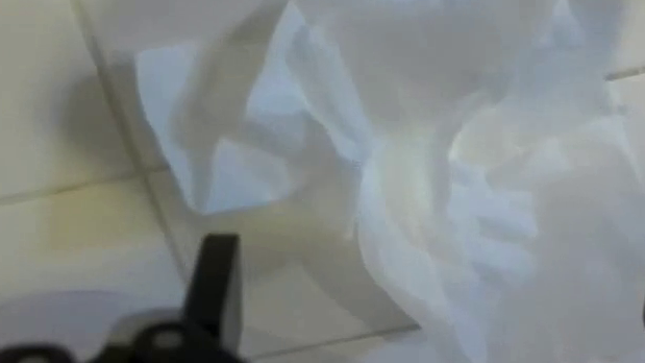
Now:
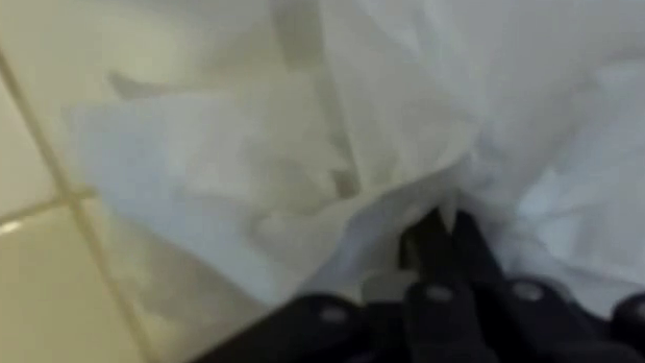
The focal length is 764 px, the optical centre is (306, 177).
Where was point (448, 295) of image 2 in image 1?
on the gripper
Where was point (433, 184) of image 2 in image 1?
moved
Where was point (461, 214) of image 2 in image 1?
moved
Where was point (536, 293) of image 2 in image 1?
on the gripper
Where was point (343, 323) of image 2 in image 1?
on the gripper
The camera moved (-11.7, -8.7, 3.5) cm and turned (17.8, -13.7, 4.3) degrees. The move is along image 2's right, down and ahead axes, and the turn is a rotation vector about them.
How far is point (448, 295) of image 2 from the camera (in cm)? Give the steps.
Same point in image 1: it moves with the camera, so can't triangulate
Depth ≈ 12.6 cm
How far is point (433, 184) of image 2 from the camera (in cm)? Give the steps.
Same point in image 1: it moved, so can't triangulate
Depth ≈ 15.4 cm
